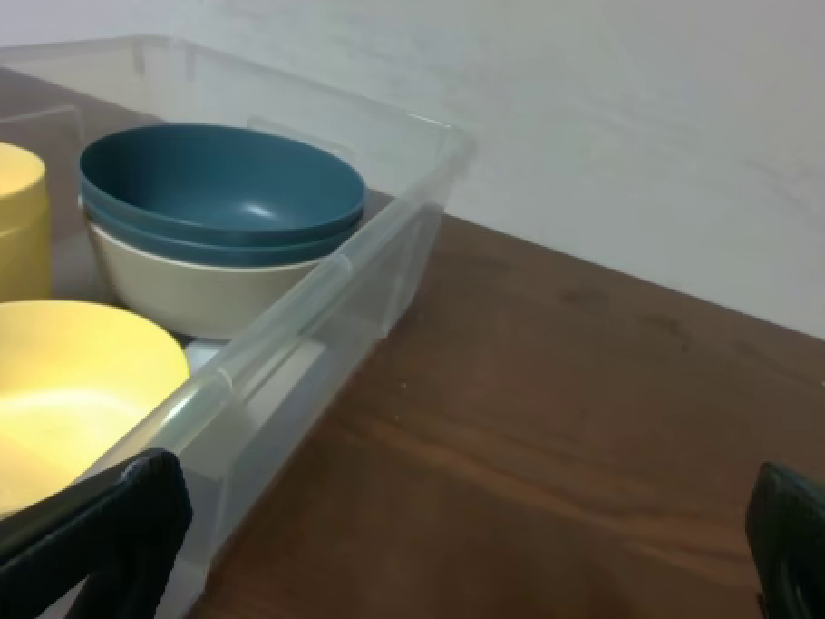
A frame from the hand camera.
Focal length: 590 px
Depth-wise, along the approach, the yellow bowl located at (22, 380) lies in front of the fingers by 0.15m.
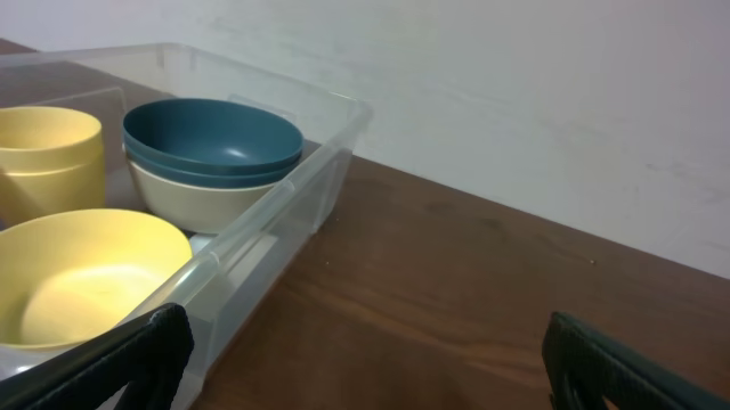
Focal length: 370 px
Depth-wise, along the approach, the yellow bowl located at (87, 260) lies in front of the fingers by 0.15m.
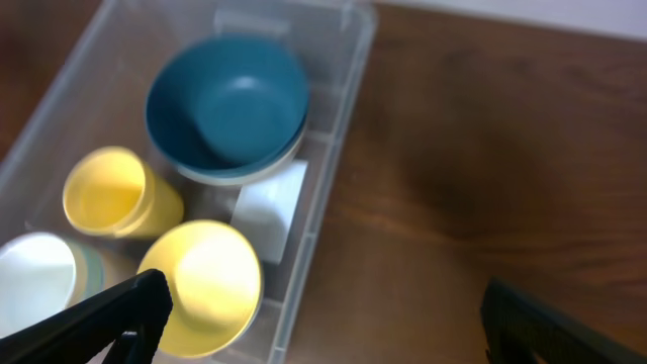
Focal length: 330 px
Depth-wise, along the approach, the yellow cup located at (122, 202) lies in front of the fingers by 0.22m.
